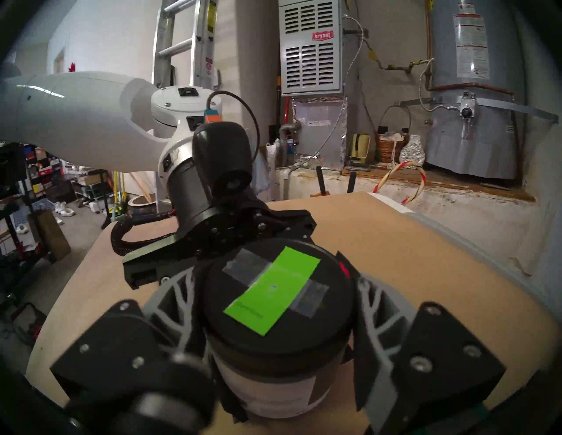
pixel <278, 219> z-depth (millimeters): 164
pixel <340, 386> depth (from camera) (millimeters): 118
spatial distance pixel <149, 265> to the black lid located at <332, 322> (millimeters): 119
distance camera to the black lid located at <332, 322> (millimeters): 75
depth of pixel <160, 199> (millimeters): 1365
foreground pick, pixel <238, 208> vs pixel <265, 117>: pixel <238, 208>
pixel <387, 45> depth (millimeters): 1378
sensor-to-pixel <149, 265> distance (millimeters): 132
